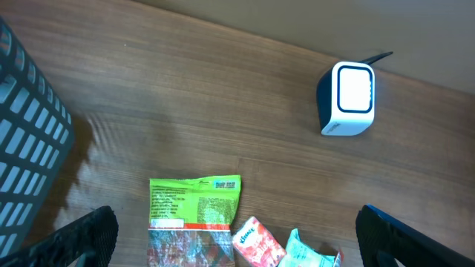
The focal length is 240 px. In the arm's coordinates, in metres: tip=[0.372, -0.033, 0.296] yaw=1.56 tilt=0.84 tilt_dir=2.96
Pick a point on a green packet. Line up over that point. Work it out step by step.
Green packet: pixel (194, 215)
Spot straight below the gripper: (201, 224)
Gap right in the picture ≈ -0.010 m
Gap up in the picture ≈ 0.012 m
Picture right, in the arm's axes = (cos(yaw), sin(yaw)) = (cos(1.56), sin(1.56)) = (0.011, 1.000)
Picture up, in the arm's axes = (-sin(yaw), cos(yaw)) = (-1.000, 0.011)
Move = gap right * picture right + gap up * picture up = -0.010 * (0.011, 1.000) + 0.012 * (-1.000, 0.011) = (-0.012, -0.010) m
Target = tip + move = (0.372, -0.033) + (-0.012, -0.010) = (0.360, -0.043) m
Length of the move = sqrt((-0.012)^2 + (-0.010)^2) = 0.016 m
Already lined up (within 0.02 m)? 0.016 < 0.02, so yes
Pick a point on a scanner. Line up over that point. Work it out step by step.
Scanner: pixel (347, 99)
Spot straight below the gripper: (201, 224)
Gap right in the picture ≈ 0.244 m
Gap up in the picture ≈ 0.210 m
Picture right, in the arm's axes = (cos(yaw), sin(yaw)) = (cos(1.56), sin(1.56)) = (0.011, 1.000)
Picture up, in the arm's axes = (-sin(yaw), cos(yaw)) = (-1.000, 0.011)
Move = gap right * picture right + gap up * picture up = 0.244 * (0.011, 1.000) + 0.210 * (-1.000, 0.011) = (-0.207, 0.246) m
Target = tip + move = (0.372, -0.033) + (-0.207, 0.246) = (0.165, 0.213) m
Length of the move = sqrt((-0.207)^2 + 0.246^2) = 0.322 m
Already lined up (within 0.02 m)? 0.322 >= 0.02, so no
